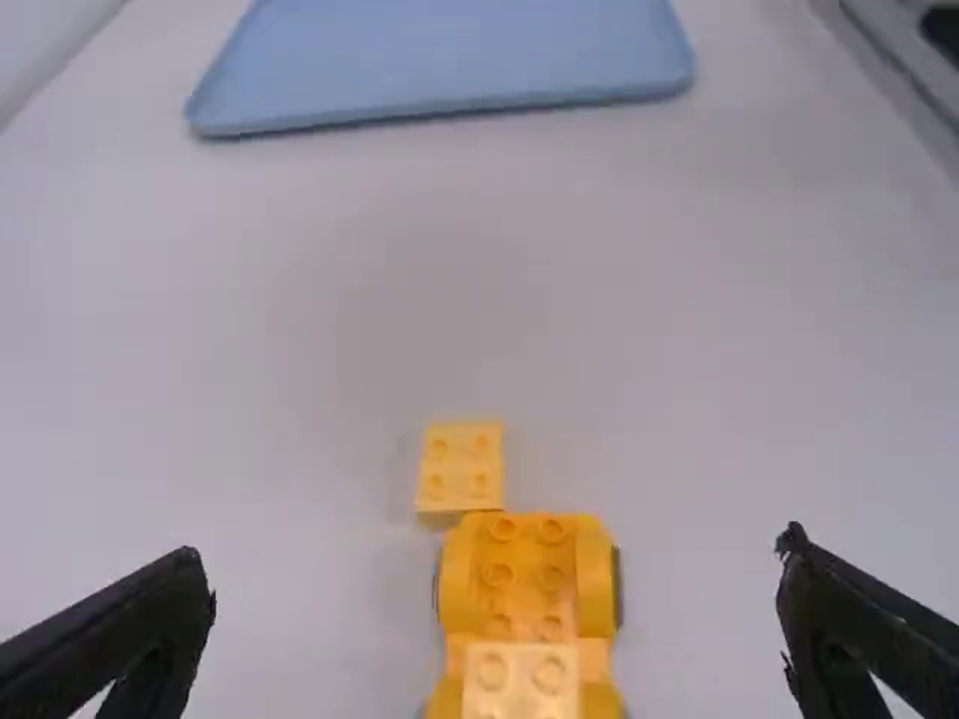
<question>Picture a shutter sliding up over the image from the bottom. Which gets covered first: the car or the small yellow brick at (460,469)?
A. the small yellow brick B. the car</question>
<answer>B.</answer>
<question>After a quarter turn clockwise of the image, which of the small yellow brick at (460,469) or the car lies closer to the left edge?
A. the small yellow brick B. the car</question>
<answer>B.</answer>
